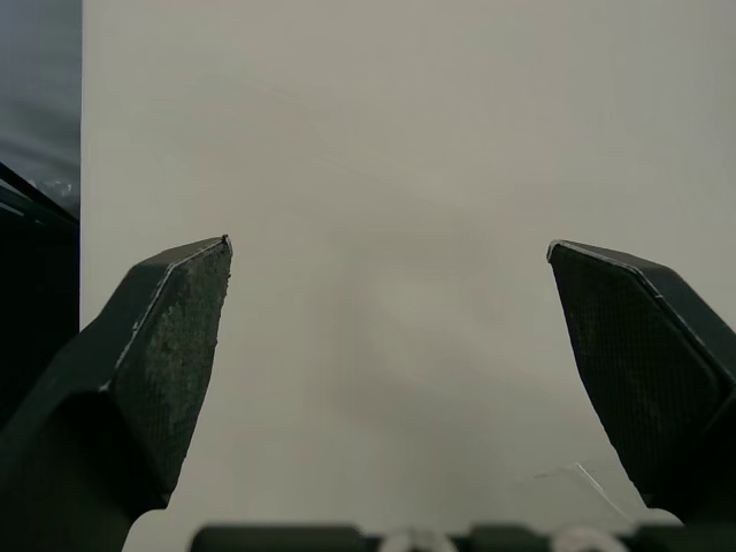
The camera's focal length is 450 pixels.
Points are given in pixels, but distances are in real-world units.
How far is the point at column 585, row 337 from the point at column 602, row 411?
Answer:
13 millimetres
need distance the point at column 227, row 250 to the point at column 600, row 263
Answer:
73 millimetres
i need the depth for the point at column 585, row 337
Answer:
84 millimetres
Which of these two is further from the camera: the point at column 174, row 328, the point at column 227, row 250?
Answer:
The point at column 227, row 250
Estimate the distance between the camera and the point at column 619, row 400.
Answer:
73 millimetres
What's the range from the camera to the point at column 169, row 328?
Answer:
67 millimetres
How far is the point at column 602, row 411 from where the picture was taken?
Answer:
78 millimetres
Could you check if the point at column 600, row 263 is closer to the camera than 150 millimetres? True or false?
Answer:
True
